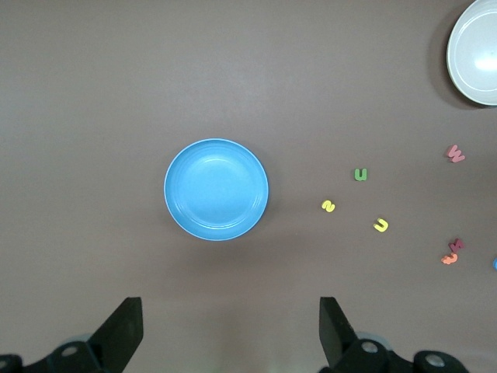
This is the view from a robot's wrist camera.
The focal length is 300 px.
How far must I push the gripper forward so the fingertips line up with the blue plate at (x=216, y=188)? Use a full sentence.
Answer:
For the fingertips to be even with the blue plate at (x=216, y=188), the arm must advance 43.1cm.
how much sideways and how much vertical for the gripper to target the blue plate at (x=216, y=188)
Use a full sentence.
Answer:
In its own frame, the gripper should go toward the blue plate at (x=216, y=188) by 5.8cm left and 2.7cm up.
